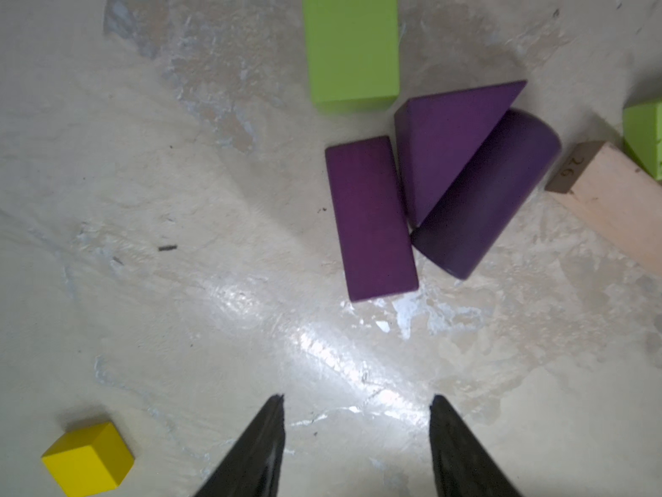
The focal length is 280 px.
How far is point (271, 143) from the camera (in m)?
0.12
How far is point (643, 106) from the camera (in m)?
0.12
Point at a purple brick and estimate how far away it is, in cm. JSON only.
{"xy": [372, 218], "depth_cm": 11.8}
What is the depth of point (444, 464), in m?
0.08
